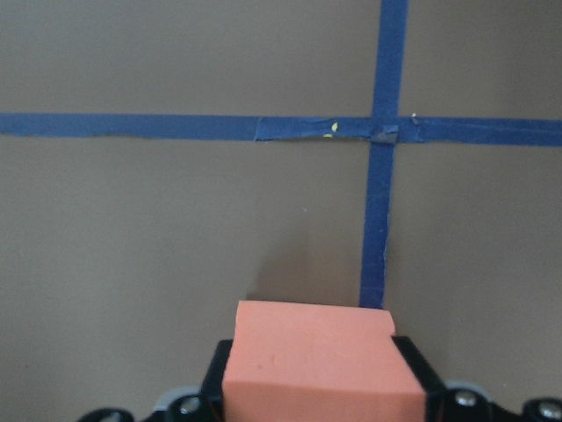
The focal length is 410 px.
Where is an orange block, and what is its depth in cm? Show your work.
Location: (307, 362)
Endpoints: (228, 361), (404, 361)
Apparent size = 404 − 228 = 176 px
Real size ≈ 5.7 cm
Depth = focal length × real size ÷ apparent size = 410 × 5.7 ÷ 176 = 13.3 cm
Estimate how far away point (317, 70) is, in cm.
16.1
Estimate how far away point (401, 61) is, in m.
0.157
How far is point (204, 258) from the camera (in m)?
0.176
